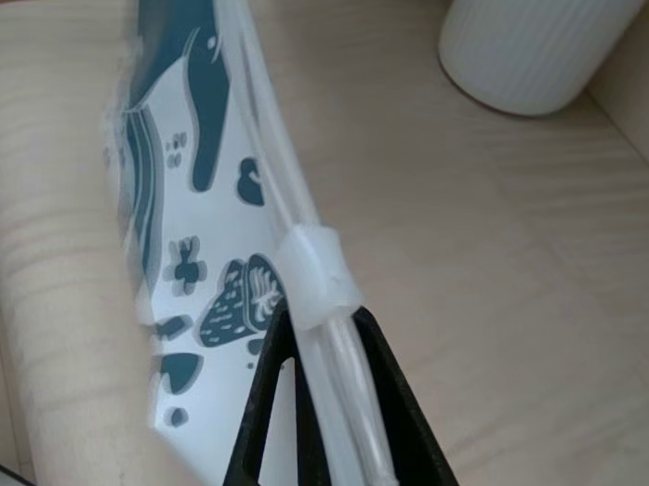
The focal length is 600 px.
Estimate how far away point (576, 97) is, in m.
0.356
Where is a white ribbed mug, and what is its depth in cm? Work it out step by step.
Position in the image: (524, 45)
Endpoints: (440, 56), (604, 56)
Size in pixels = 604 − 440 = 164 px
True size ≈ 8.5 cm
Distance from the camera = focal length × true size / size in pixels = 600 × 8.5 / 164 = 31.1 cm
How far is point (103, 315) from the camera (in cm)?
23.8
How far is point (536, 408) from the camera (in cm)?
24.2
